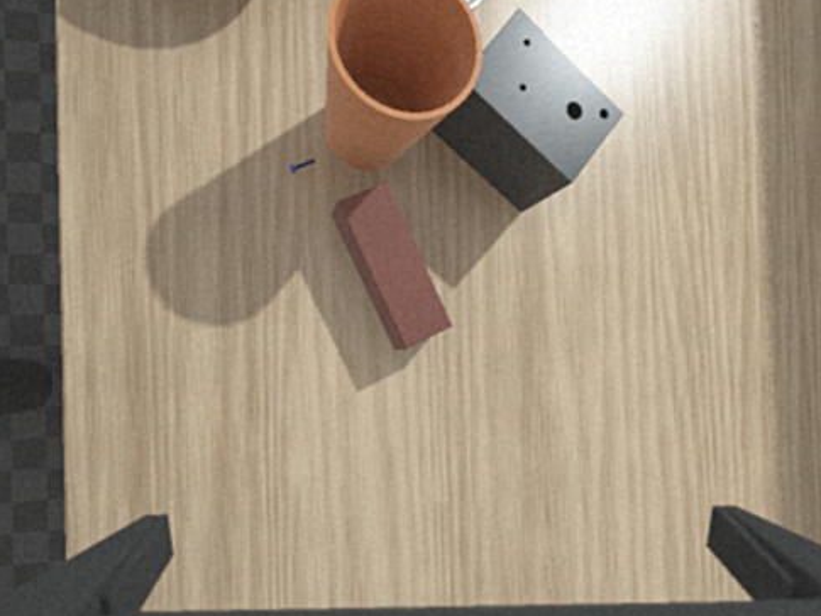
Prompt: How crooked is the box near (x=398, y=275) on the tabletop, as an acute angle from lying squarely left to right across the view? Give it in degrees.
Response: 64

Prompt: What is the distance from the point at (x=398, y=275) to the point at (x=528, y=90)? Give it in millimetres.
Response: 135

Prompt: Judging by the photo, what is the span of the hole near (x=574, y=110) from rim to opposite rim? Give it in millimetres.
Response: 12

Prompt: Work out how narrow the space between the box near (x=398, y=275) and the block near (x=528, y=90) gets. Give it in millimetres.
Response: 63

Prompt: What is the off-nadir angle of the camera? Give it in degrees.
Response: 16

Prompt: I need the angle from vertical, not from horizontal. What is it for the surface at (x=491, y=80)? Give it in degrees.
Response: 90

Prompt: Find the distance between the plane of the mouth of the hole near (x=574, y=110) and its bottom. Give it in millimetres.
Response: 12

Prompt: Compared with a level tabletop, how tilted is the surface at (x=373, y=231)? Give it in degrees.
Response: 0

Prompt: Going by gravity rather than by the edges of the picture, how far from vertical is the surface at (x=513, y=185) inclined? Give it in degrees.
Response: 0

